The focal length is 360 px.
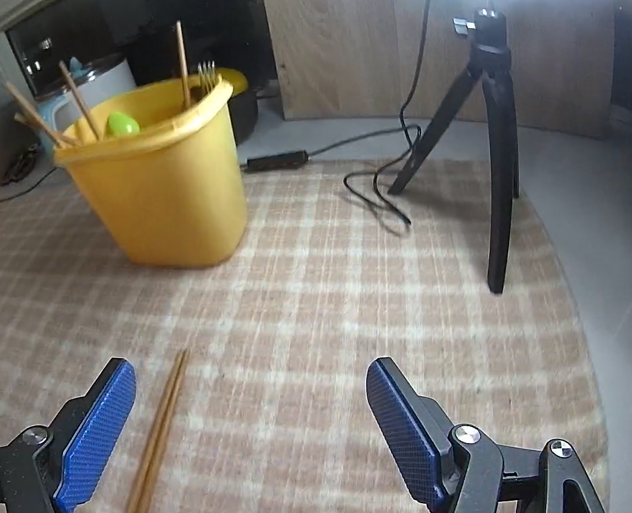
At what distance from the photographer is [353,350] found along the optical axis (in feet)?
0.79

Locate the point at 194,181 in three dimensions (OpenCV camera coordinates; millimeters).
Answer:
(-85, -54, 241)

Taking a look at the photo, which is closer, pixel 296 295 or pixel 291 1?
pixel 296 295

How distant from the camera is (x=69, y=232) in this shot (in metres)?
0.37

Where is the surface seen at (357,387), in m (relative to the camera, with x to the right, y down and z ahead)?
(0.029, 0.084, 0.222)

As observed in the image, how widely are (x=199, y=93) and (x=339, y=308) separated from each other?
21.4 cm

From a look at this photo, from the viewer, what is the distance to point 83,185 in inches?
9.31

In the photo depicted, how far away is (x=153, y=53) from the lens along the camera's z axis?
21.37 inches

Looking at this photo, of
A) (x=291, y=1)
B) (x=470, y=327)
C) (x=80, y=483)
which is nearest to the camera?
(x=80, y=483)

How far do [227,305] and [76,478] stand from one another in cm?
22.4

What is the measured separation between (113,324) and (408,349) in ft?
0.78

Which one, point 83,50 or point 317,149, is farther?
point 83,50

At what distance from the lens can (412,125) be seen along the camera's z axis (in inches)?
18.37

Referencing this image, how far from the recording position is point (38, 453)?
0.05m

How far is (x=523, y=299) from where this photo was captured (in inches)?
10.02

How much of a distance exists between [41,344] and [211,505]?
22.2 cm

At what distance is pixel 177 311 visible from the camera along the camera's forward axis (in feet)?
0.90
